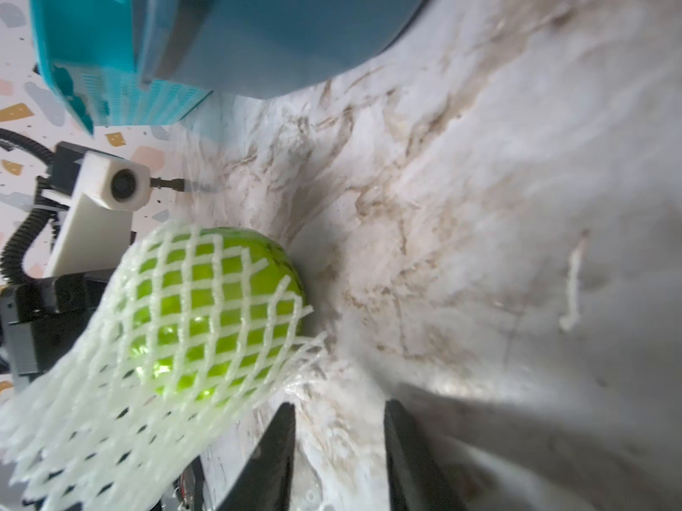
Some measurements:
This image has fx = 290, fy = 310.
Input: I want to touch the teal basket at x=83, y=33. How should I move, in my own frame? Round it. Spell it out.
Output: fourteen centimetres to the left, twelve centimetres up, thirteen centimetres forward
